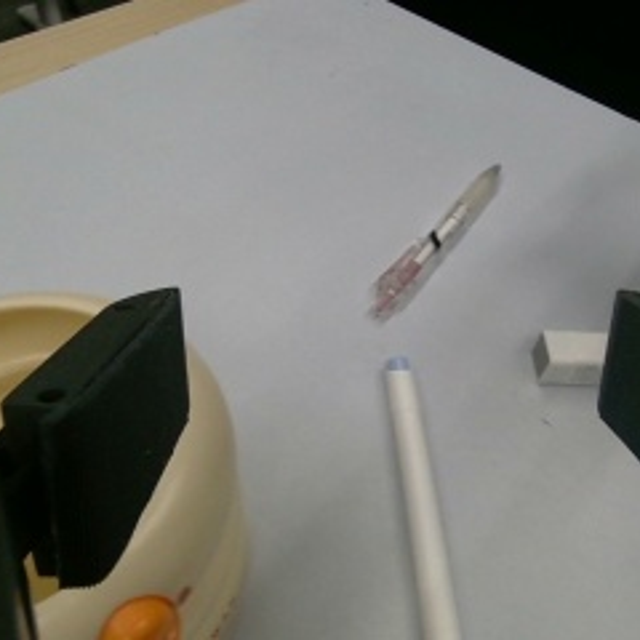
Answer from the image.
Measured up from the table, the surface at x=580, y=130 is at 0.000 meters.
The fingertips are 0.136 meters off the table.
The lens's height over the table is 0.223 meters.
